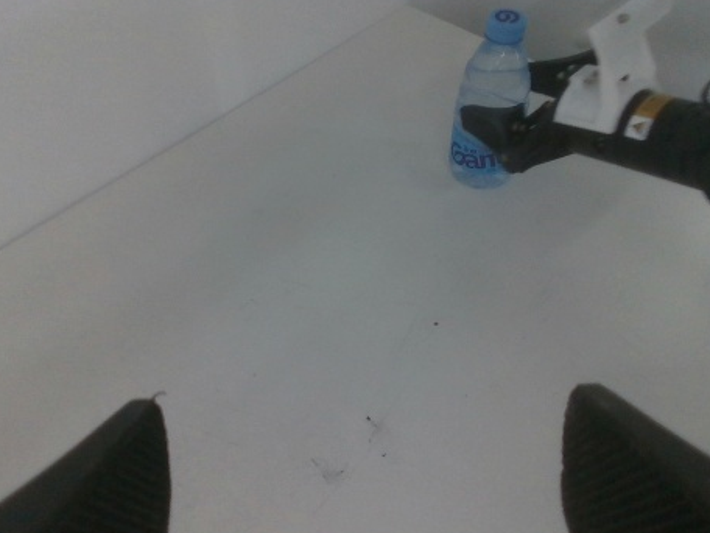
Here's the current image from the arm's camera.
Who's closer to the camera, point column 643, row 435 or point column 175, row 136?
A: point column 175, row 136 B: point column 643, row 435
B: point column 643, row 435
How far back from the lens is point column 210, row 493?
A: 0.279 metres B: 0.488 metres
B: 0.488 metres
Depth of point column 600, row 220 from the viewer?
A: 0.430 metres B: 0.646 metres C: 0.190 metres D: 0.286 metres
B: 0.646 metres
